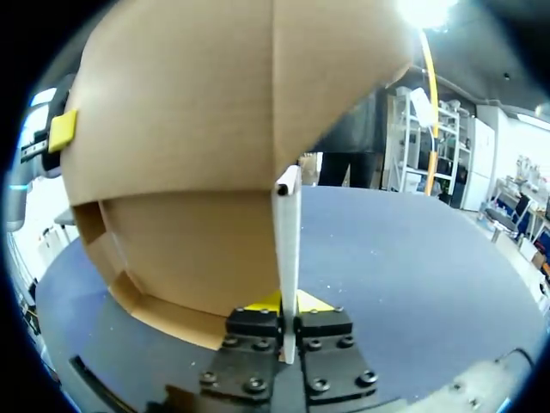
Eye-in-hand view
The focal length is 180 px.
Prompt: Tell me the distance from the camera to the point at <381, 278>.
Response: The distance between the lens and the point at <381, 278> is 19.8 cm.

Prompt: From the camera's point of view, which is nearer: the point at <399, 125> or the point at <298, 315>?
Response: Of the point at <399, 125> and the point at <298, 315>, the shallower in depth is the point at <298, 315>.

Prompt: Tell me the depth offset from the point at <263, 269> to the point at <417, 151>.
Response: The depth gap between the point at <263, 269> and the farther point at <417, 151> is 197.8 cm.

